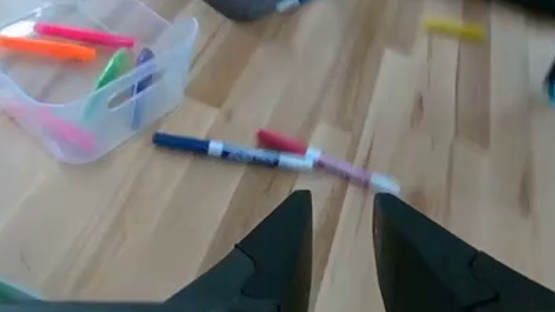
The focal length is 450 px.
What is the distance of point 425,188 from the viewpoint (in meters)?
0.405

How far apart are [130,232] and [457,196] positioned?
28.3 centimetres

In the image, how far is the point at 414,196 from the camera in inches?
15.65

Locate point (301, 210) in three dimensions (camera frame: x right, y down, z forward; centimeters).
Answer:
(0.5, 1.1, 9.4)

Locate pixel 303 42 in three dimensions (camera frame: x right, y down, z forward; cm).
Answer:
(2.9, -12.7, 49.2)

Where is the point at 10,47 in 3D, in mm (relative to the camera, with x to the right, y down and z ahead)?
(-237, -97, 410)

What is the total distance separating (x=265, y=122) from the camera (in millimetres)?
417

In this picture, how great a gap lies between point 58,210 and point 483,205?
35.7cm

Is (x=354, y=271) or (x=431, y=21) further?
(x=431, y=21)

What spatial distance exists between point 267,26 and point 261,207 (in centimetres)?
22.7

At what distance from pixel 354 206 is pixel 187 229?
5.45 inches

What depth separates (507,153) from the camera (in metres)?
0.449

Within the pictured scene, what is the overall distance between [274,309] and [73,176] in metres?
0.339

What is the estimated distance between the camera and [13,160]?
13.87 inches

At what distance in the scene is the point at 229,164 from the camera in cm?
38.4

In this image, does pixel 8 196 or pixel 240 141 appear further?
pixel 240 141

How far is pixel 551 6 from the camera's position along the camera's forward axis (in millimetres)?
616

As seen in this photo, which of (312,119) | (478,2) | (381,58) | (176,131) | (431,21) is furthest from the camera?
(478,2)

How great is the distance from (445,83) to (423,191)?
6.30 inches

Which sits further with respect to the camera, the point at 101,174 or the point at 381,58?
the point at 381,58

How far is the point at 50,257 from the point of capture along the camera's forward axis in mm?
317

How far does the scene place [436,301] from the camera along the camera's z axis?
2.68 inches

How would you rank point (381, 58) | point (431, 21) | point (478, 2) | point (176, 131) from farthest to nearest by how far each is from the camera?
point (478, 2) > point (431, 21) > point (381, 58) > point (176, 131)
